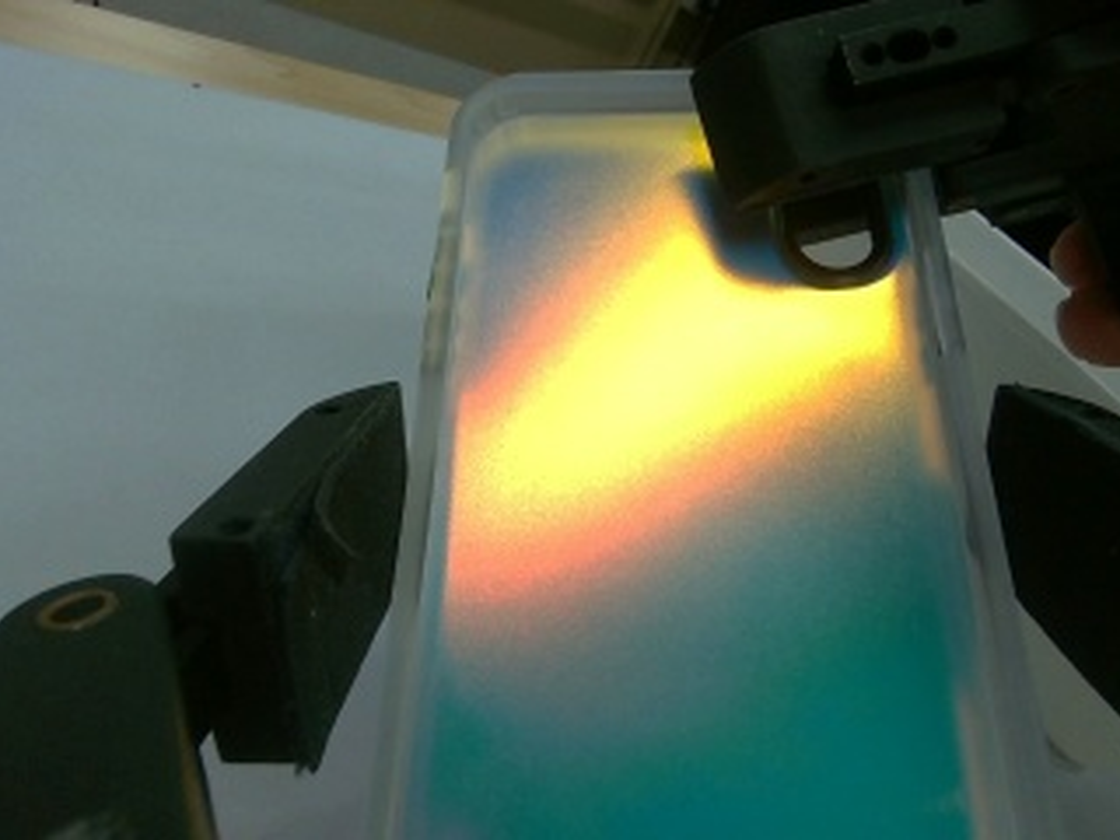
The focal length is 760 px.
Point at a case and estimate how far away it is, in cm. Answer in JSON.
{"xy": [705, 656], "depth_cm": 7.6}
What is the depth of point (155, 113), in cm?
26.5
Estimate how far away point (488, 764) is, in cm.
7.1
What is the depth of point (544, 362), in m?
0.094
